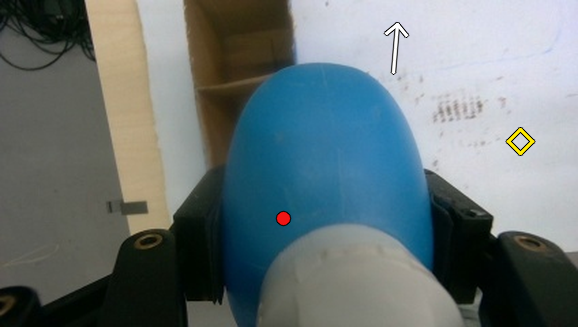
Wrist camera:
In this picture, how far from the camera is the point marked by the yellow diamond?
17.1 inches
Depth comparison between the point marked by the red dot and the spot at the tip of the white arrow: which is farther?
the spot at the tip of the white arrow
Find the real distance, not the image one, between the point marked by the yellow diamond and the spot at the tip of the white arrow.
9.9 inches
